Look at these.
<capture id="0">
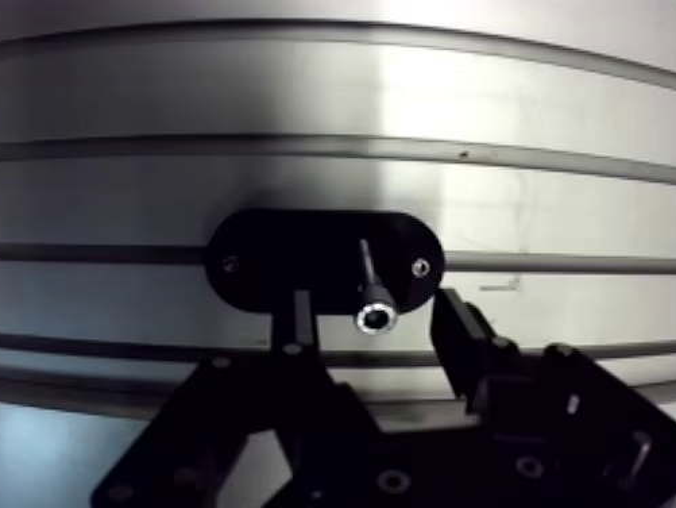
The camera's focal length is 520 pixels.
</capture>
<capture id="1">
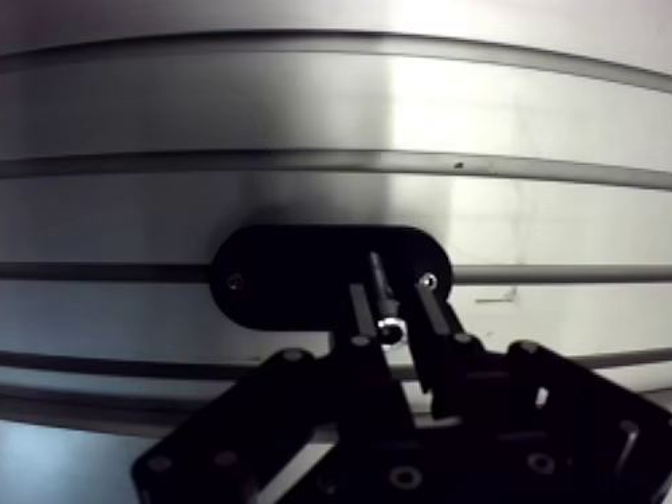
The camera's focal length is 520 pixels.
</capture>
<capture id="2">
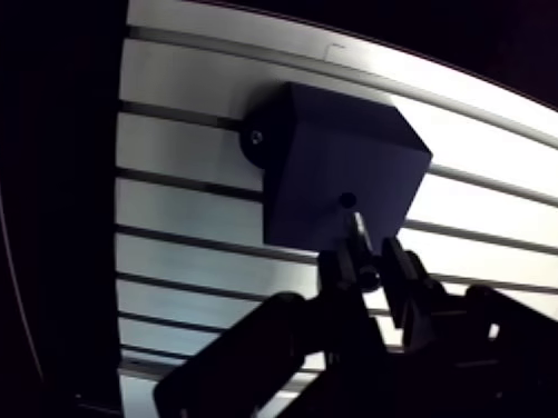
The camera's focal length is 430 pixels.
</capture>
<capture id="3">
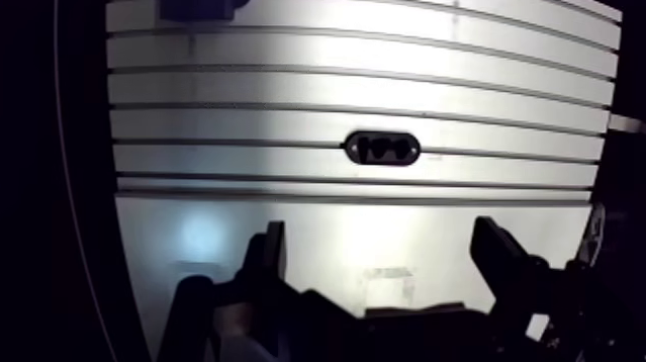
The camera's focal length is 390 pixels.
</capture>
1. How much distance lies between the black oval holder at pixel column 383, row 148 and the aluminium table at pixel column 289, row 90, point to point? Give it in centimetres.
14.3 cm
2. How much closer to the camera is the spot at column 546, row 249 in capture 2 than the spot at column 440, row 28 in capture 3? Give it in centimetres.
11.7 cm
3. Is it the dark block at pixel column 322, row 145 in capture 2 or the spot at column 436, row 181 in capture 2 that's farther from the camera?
The spot at column 436, row 181 in capture 2
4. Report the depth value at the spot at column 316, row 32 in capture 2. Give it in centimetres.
24.0 cm
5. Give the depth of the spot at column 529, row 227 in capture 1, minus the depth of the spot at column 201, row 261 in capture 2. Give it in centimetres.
-10.8 cm
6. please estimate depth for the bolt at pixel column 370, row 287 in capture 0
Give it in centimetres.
19.0 cm
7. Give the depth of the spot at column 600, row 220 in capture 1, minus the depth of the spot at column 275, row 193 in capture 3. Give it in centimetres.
-31.1 cm
